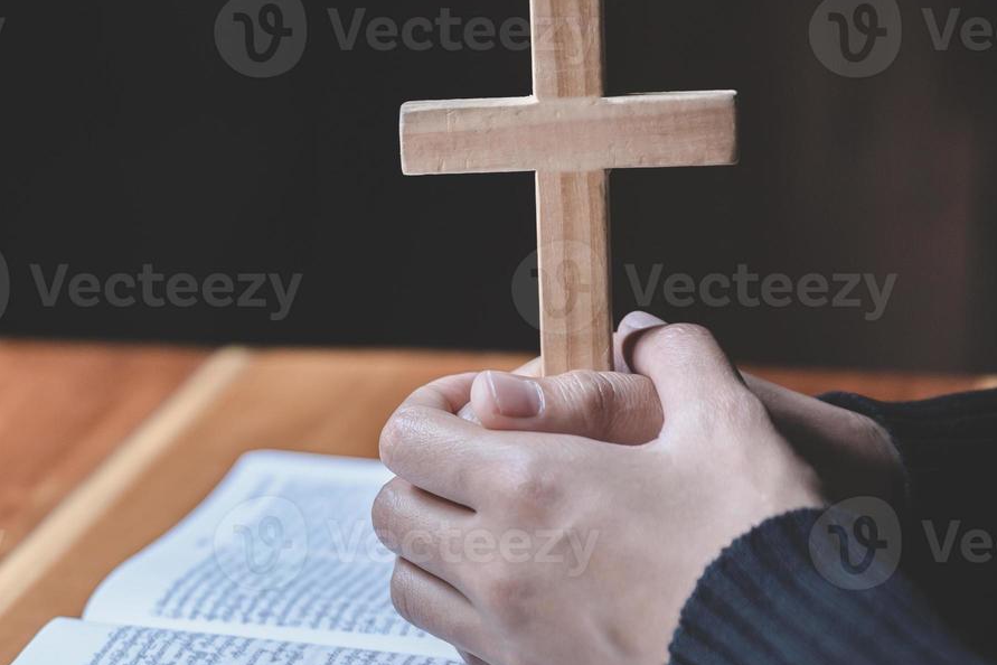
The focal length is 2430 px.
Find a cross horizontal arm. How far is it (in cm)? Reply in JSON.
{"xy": [568, 133], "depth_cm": 61.4}
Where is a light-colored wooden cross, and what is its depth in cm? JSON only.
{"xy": [568, 151], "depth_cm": 61.5}
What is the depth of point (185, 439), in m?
0.810
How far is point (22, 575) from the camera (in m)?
0.708
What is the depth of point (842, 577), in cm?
55.9
